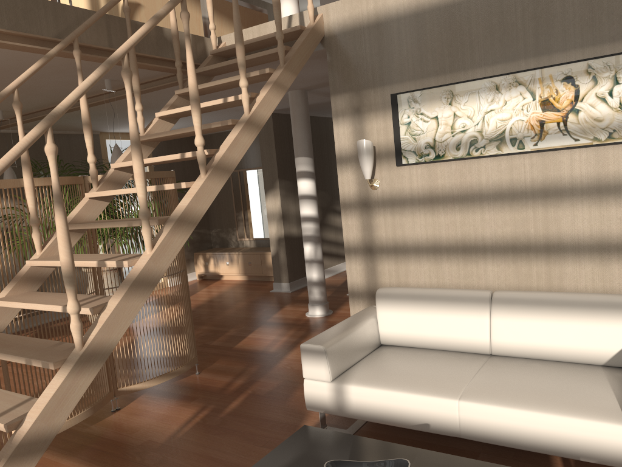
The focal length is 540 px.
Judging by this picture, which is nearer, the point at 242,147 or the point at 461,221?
the point at 242,147

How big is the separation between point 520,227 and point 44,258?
2.81m

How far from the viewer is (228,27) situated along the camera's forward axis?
242 inches

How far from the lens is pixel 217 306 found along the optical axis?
676 centimetres

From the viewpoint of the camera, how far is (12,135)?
6513mm

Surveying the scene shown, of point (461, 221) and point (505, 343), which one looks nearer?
point (505, 343)

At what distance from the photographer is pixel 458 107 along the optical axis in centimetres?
343

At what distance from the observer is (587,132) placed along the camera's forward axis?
10.1 feet

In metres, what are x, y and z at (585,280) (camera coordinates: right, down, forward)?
(1.62, 0.28, 3.19)

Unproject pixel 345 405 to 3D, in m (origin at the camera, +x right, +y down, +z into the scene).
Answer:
(0.18, 0.92, 2.88)

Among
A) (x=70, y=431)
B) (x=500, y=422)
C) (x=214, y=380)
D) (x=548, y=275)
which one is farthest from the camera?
(x=214, y=380)

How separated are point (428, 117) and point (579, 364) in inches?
68.5

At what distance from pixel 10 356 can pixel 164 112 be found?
1937 mm

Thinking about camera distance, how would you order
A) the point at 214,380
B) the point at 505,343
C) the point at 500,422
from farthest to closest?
the point at 214,380 → the point at 505,343 → the point at 500,422

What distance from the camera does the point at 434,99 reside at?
3510mm

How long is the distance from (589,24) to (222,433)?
317 centimetres

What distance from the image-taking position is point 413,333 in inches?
129

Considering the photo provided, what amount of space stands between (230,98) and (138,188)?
1116 mm

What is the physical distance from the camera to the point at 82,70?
13.7ft

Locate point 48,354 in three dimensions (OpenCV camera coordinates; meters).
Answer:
(-1.12, 0.52, 2.31)

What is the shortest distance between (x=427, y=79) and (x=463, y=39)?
0.32 meters

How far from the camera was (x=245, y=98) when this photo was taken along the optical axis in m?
3.15

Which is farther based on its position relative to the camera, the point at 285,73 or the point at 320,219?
the point at 320,219
